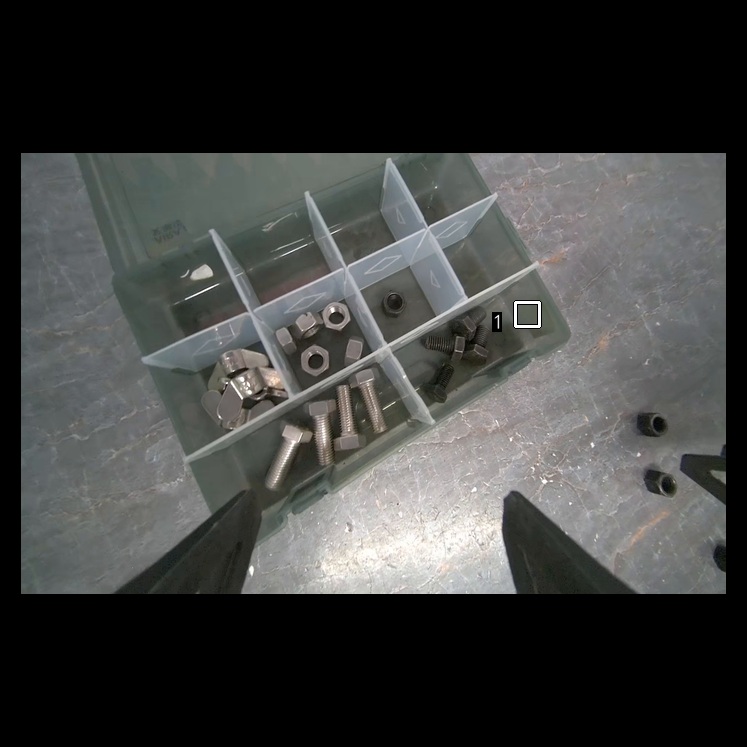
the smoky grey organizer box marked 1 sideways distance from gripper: Right by 0.14 meters.
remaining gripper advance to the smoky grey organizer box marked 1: 0.17 meters.
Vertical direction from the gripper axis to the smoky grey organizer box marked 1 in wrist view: Up.
